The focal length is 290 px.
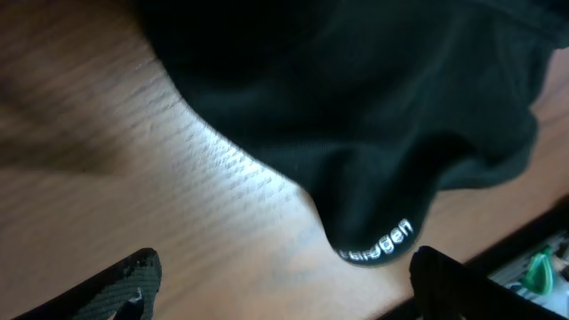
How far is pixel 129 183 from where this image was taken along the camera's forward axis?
0.369 ft

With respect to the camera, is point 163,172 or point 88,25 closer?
point 88,25

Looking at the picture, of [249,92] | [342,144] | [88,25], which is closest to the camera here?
[88,25]

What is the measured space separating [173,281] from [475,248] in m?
0.28

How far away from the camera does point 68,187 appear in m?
0.10

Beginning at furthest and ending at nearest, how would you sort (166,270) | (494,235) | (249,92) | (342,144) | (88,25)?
(494,235) → (166,270) → (342,144) → (249,92) → (88,25)

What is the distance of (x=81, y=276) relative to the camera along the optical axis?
0.13 meters

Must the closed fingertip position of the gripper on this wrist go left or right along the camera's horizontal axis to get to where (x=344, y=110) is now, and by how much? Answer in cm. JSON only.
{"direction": "right", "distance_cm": 2.5}

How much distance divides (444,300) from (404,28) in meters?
0.10

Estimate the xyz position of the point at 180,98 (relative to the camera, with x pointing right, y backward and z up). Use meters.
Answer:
(-0.037, -0.102, 0.022)

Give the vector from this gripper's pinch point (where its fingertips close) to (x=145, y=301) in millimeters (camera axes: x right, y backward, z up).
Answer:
(-41, 10, -9)

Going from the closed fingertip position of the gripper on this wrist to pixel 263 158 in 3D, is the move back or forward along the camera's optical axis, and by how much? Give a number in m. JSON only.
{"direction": "forward", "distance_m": 0.027}

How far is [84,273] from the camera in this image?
129 mm

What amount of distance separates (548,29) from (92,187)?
8.31 inches

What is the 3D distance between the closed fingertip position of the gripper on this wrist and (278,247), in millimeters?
76

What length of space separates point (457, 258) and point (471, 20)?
23.4 centimetres

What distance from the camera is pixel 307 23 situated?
9.7cm

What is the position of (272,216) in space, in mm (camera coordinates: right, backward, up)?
(-8, -152, -29)

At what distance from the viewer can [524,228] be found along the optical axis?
11.58 inches

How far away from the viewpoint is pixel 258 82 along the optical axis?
0.332 feet

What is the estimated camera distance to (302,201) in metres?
0.15

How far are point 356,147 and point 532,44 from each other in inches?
3.96

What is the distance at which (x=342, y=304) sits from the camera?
0.24 m

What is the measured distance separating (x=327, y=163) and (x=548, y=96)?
161 millimetres

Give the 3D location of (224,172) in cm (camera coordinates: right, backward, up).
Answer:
(-2.7, -12.6, -0.5)

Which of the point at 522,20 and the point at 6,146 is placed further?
the point at 522,20

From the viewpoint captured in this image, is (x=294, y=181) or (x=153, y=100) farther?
(x=294, y=181)
